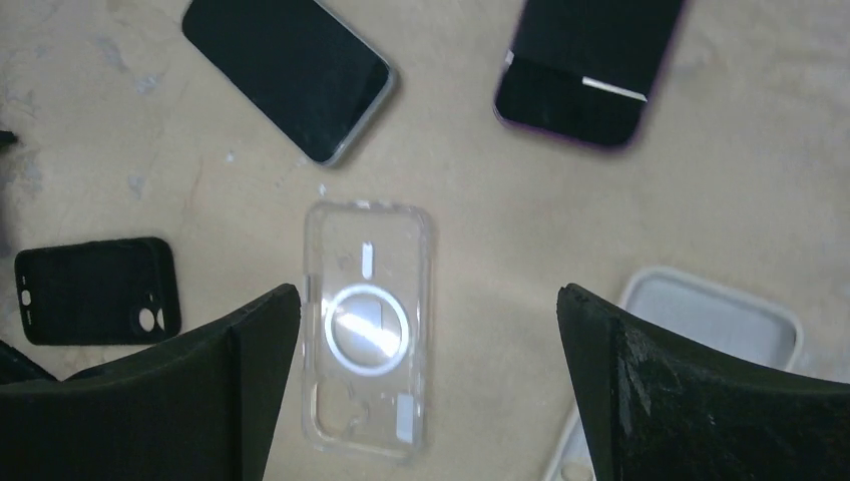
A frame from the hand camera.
[request] Is the black case at [89, 283] most distant from the right or left edge of the photo?
[reply] Right
[request] Which side edge, right or left, would the phone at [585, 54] leave the frame through if it took the shortest horizontal path out?
[reply] Right
